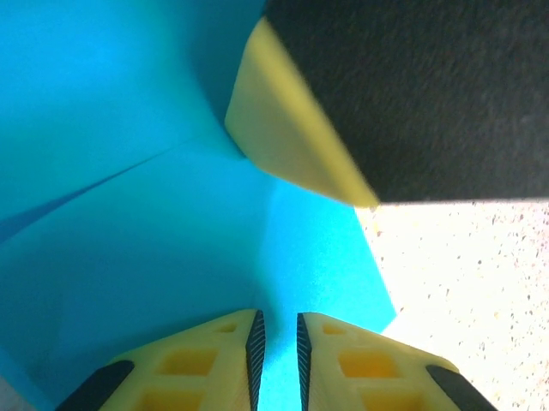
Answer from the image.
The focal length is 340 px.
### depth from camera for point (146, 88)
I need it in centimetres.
About 7.3 centimetres.

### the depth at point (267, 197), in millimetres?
It's about 91 millimetres away.

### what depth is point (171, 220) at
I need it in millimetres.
79 millimetres or so.

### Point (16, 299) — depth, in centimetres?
It's about 6.4 centimetres away.

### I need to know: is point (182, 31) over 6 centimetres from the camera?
Yes.

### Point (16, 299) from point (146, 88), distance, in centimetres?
Roughly 5.0 centimetres.

